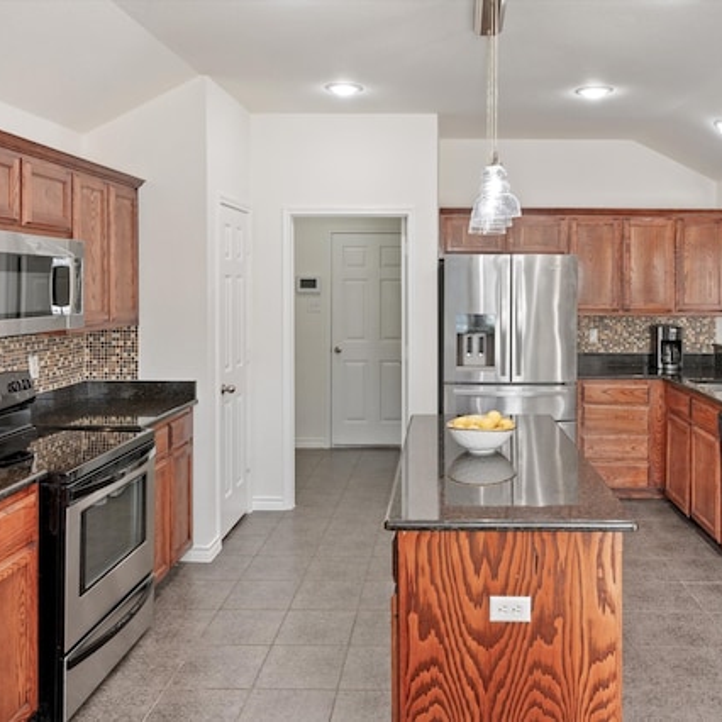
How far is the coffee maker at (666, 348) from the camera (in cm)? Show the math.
Edge pixels: (666, 323), (666, 374)
Physical size ~ 38.1 cm
Size in pixels = 374 - 323 = 51 px
Focal length ~ 830 px
Depth = focal length * physical size / size in pixels = 830 * 38.1 / 51 = 620.1 cm
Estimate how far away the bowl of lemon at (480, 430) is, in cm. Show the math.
Edge pixels: (449, 433), (515, 423)
Physical size ~ 24.2 cm
Size in pixels = sqrt((515 - 449)**2 + (433 - 423)**2) = 67 px
Depth = focal length * physical size / size in pixels = 830 * 24.2 / 67 = 299.8 cm
